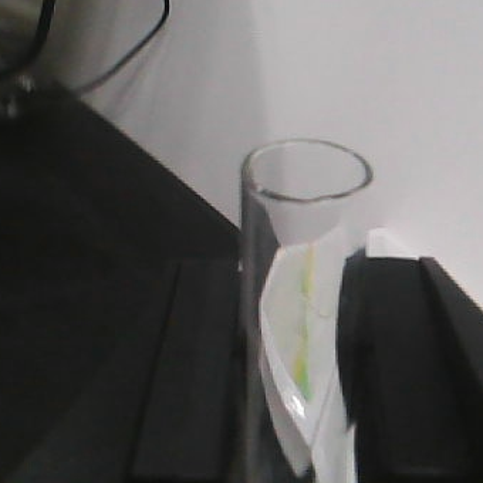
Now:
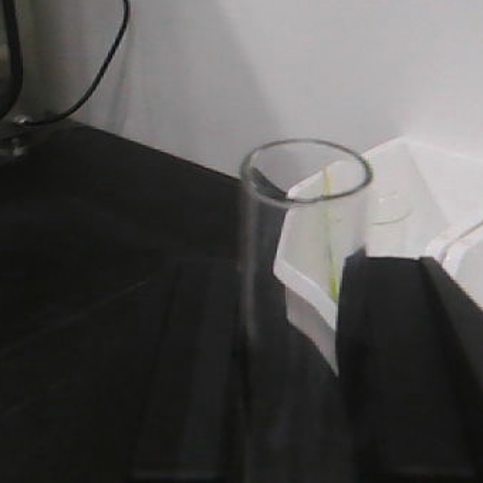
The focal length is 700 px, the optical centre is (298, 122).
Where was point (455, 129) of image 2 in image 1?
[435, 244]
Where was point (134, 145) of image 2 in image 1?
[125, 141]
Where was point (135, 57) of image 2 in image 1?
[156, 60]
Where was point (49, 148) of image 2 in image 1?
[43, 117]
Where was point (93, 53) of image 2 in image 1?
[116, 40]
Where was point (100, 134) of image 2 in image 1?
[97, 119]
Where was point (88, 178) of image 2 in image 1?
[72, 161]
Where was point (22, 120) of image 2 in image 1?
[27, 82]
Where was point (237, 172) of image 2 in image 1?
[215, 204]
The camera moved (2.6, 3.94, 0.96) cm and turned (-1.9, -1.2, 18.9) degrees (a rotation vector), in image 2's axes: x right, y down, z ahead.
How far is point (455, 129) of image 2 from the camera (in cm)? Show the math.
Match in image 1: (435, 244)
Lens distortion: small
With the camera's turn undone = (435, 244) rotated by (1.9, 1.2, -18.9) degrees = (478, 168)
Shift in y = 168 − 129 = 39 px
Pixels from centre = 168 − 122 = 46 px
Depth = (focal length × move down − pixels from centre × move ahead) ÷ shift = (700 × 3.94 − 46 × 0.96) ÷ 39 = (2758 − 44.16) ÷ 39 = 2713.84 ÷ 39 = 69.6 cm
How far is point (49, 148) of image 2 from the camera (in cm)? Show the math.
Match in image 1: (43, 117)
Lens distortion: small
With the camera's turn undone = (43, 117) rotated by (1.9, 1.2, -18.9) degrees = (68, 174)
Shift in y = 174 − 148 = 26 px
Pixels from centre = 174 − 122 = 52 px
Depth = (focal length × move down − pixels from centre × move ahead) ÷ shift = (700 × 3.94 − 52 × 0.96) ÷ 26 = (2758 − 49.92) ÷ 26 = 2708.08 ÷ 26 = 104.2 cm
